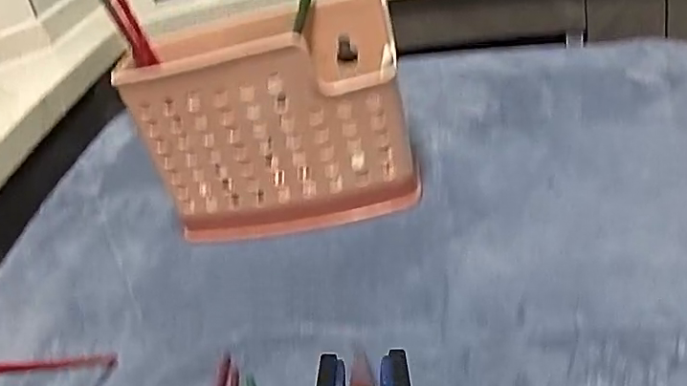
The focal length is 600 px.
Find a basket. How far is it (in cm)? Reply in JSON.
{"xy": [273, 131], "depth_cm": 38.3}
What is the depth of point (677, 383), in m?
0.27
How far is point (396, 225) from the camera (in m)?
0.41
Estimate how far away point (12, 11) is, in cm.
80.2
